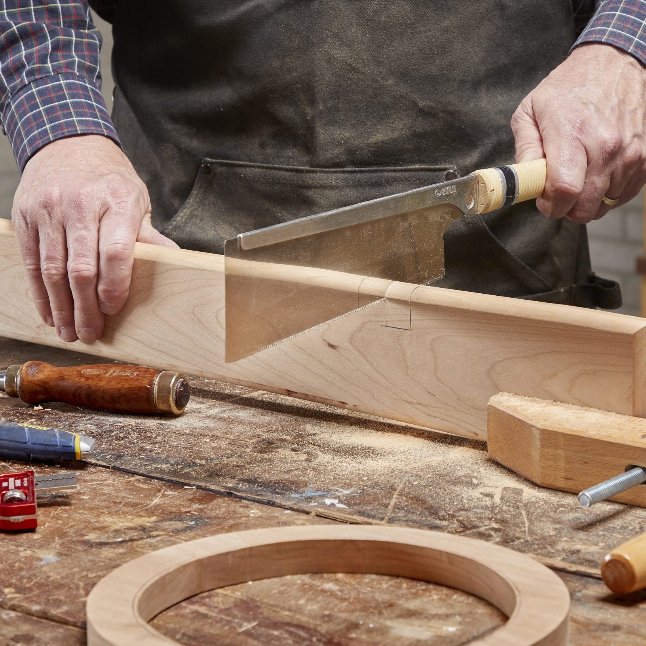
How wide must the gripper open to fit around the wooden tool handle @ (101, 387), in mm? Use a full sentence.
=> The breadth of the wooden tool handle @ (101, 387) is about 36mm.
What would the wooden tool handle @ (101, 387) measure tip to tip, in mm? Use a full sentence.
=> Judging from the image, the wooden tool handle @ (101, 387) is about 150mm long.
distance from camera to the wooden tool handle @ (101, 387), in mm? Use a full sentence.
=> Measured from the camera, the wooden tool handle @ (101, 387) is 1130mm away.
